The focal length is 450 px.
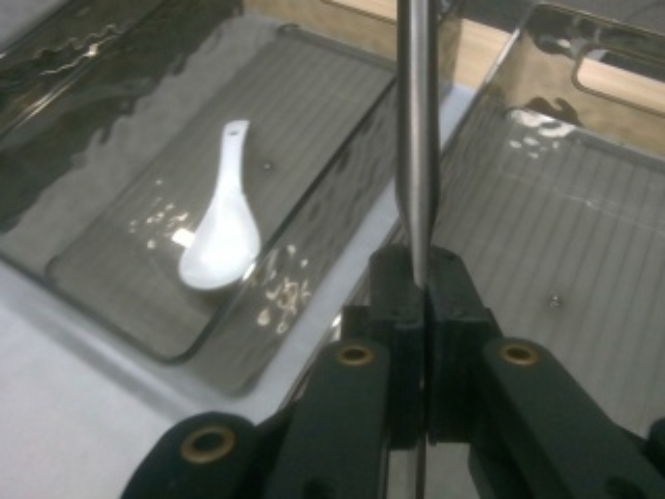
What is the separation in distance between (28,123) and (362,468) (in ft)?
1.03

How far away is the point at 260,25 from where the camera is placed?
34.8 centimetres

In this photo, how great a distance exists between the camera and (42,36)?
0.27 m

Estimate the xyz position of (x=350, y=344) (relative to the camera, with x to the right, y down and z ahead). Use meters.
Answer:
(0.003, 0.015, 0.074)

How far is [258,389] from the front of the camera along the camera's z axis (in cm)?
23.3

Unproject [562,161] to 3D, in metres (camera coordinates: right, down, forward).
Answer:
(0.147, -0.056, 0.276)

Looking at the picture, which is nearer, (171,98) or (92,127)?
(92,127)

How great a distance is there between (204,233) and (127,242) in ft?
0.18

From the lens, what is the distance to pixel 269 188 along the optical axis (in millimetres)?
289

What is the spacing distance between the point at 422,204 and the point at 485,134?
196 mm

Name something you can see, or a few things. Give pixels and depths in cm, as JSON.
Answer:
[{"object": "bin", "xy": [597, 250], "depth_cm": 24.4}, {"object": "knife", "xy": [416, 134], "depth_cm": 9.1}]

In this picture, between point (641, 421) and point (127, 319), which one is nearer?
point (641, 421)

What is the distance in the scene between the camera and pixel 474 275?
246 mm

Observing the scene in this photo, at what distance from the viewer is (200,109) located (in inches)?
12.95

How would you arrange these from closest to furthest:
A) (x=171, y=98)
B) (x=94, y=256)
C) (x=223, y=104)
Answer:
(x=94, y=256) < (x=171, y=98) < (x=223, y=104)

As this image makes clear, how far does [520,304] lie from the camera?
0.770ft

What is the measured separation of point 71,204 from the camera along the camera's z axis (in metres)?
0.28

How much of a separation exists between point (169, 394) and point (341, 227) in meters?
0.12
